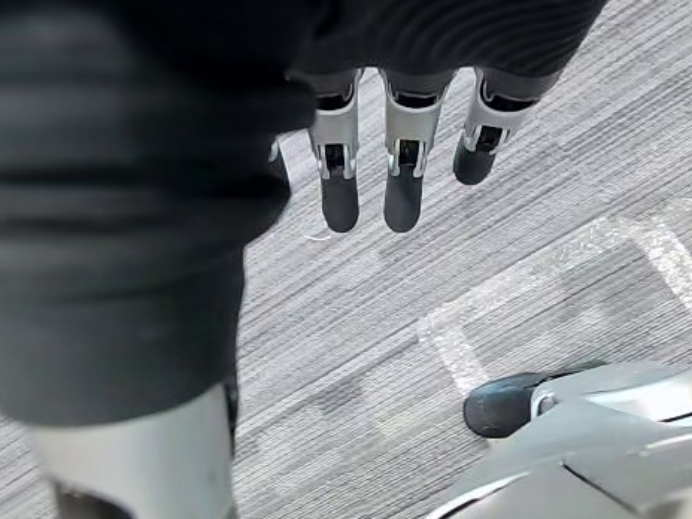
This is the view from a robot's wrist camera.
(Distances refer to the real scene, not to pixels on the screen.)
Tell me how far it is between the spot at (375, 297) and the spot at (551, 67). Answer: The straight-line distance between the spot at (375, 297) and the spot at (551, 67) is 46.9 cm.
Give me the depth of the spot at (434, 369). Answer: Seen from the camera, the spot at (434, 369) lies at a depth of 51.8 cm.
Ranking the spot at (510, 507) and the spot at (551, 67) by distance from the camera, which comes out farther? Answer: Comparing how far the spot at (510, 507) and the spot at (551, 67) are from the camera, the farther is the spot at (510, 507).
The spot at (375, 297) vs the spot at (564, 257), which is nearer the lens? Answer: When the spot at (375, 297) and the spot at (564, 257) are compared by distance to the camera, the closer is the spot at (564, 257).
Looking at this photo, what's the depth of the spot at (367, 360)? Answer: The spot at (367, 360) lies at roughly 55.1 cm from the camera.
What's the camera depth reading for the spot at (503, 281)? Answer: The image puts the spot at (503, 281) at a depth of 50.2 cm.
